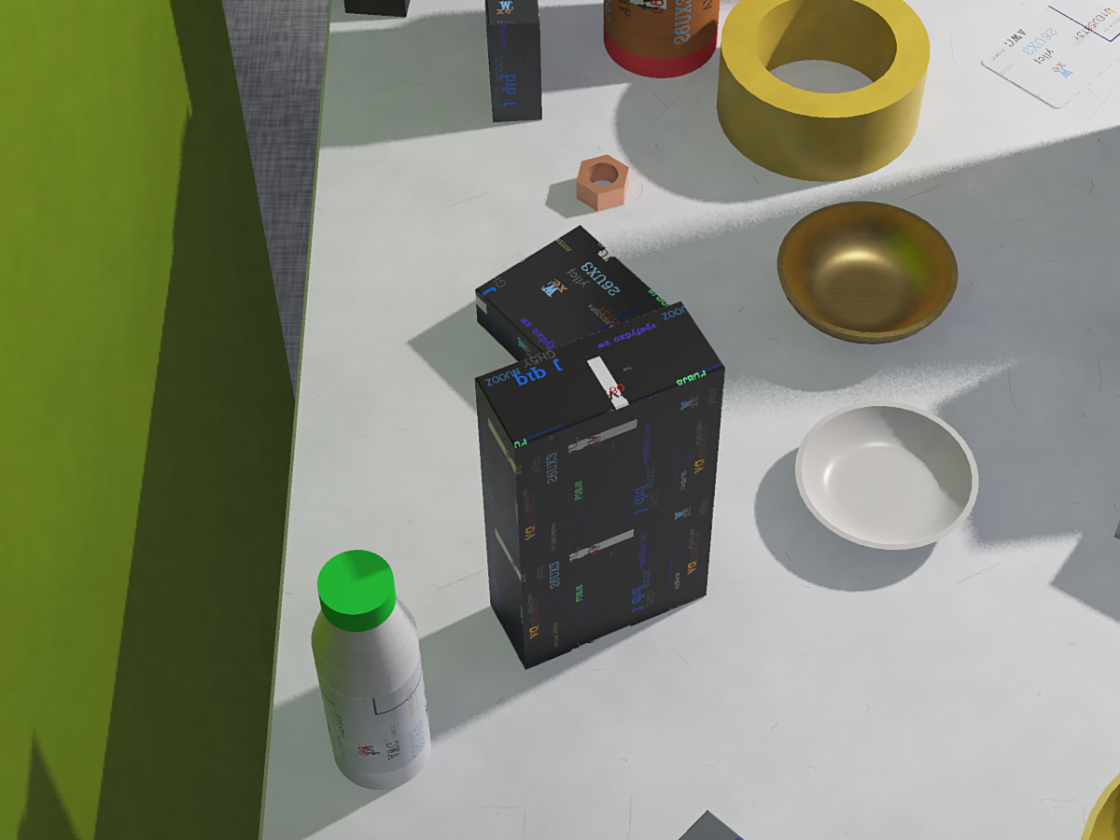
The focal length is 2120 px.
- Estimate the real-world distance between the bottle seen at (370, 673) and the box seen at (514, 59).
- 16 inches
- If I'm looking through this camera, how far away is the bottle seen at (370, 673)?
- 33 inches
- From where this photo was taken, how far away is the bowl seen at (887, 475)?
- 40 inches
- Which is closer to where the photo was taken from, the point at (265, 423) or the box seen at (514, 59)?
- the box seen at (514, 59)
